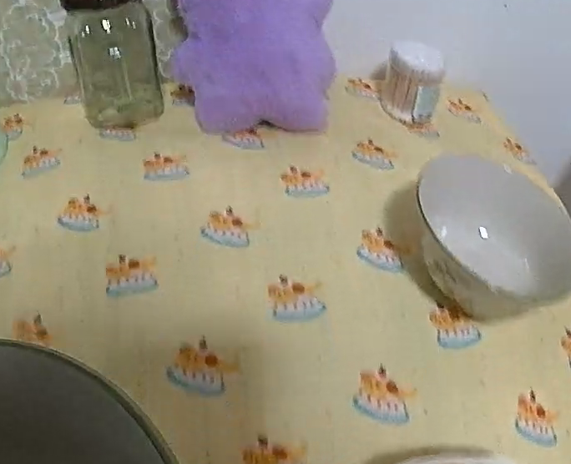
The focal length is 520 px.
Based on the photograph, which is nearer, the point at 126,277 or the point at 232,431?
the point at 232,431

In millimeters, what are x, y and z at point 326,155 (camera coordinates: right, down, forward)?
(39, -69, 464)

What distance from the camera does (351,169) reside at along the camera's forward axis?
453mm

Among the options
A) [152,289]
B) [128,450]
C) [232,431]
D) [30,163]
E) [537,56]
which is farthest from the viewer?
[537,56]

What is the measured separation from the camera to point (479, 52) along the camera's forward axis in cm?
57.6

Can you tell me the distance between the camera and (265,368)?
12.33 inches

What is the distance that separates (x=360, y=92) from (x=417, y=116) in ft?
0.23

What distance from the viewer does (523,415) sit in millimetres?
313

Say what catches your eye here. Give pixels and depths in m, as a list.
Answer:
- white bowl [497,233]: 0.379 m
- cotton swab tub [412,78]: 0.483 m
- purple plush toy [255,22]: 0.409 m

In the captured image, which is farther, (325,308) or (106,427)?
(325,308)

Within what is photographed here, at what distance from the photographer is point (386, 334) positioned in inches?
13.46

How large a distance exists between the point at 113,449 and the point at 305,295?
0.25 metres

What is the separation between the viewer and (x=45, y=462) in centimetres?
12.0

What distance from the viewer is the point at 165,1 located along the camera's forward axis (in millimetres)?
475

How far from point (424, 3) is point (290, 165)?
268mm

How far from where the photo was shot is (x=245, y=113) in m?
0.45

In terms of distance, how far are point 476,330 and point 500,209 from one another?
0.306 feet

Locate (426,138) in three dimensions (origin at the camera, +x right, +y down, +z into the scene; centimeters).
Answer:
(14.5, -9.8, 50.5)
